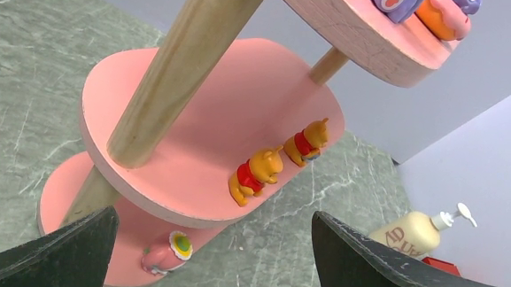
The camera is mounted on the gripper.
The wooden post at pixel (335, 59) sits 41cm from the gripper's fingertips.
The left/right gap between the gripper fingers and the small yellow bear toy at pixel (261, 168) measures 3cm right.
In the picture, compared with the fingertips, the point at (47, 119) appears higher.
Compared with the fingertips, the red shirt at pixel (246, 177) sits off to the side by 2cm right.
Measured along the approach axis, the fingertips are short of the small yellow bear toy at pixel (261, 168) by 9cm.
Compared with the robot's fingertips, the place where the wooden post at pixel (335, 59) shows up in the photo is higher.
